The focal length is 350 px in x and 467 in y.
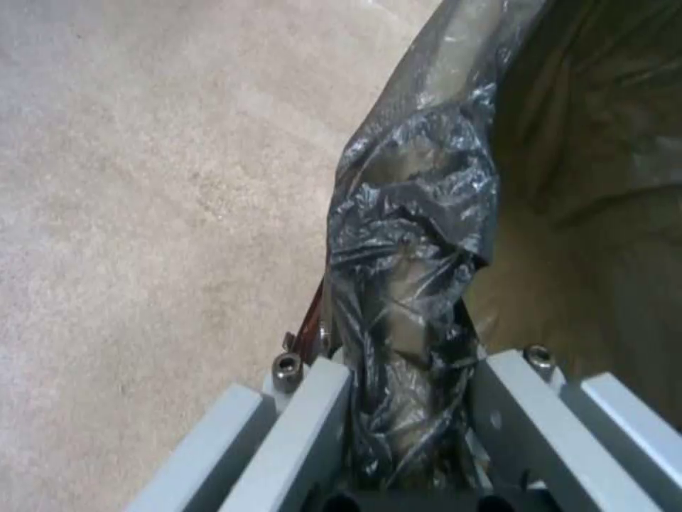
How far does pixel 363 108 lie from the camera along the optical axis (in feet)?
2.186

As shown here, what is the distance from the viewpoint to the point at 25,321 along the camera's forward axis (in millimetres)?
356

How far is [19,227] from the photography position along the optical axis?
1.277 feet

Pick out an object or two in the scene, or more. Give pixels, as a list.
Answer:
- bag [408, 284]
- floor [141, 214]

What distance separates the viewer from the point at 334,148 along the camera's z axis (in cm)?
59.7

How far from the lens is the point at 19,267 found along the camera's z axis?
37.3 centimetres

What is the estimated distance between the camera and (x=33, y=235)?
39.0 centimetres

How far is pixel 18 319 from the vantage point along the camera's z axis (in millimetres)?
355
